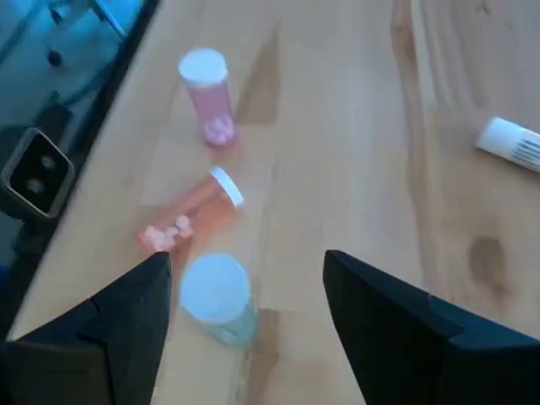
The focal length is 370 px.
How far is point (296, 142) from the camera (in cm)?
23.9
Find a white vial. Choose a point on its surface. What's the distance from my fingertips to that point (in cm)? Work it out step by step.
Where the fingertips would meet: pixel (253, 264), depth ~ 10.9 cm
White vial: pixel (527, 147), depth ~ 19.2 cm
Forward = object depth - fingertip depth = 19.2 - 10.9 = 8.3 cm
Right of the fingertips ~ 15.4 cm
Down from the fingertips ~ -4.8 cm
Distance = sqrt(forward**2 + right**2 + down**2) = sqrt(8.3**2 + 15.4**2 + (-4.8)**2) = 18.1 cm
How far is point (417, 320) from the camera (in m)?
0.065
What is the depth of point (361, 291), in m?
0.084
